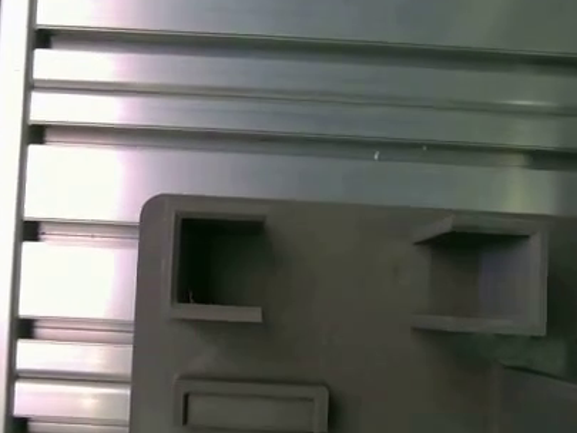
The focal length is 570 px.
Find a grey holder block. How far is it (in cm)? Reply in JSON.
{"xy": [486, 262], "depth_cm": 21.6}
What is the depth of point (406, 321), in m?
0.222
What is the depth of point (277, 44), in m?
0.233
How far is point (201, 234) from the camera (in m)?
0.216
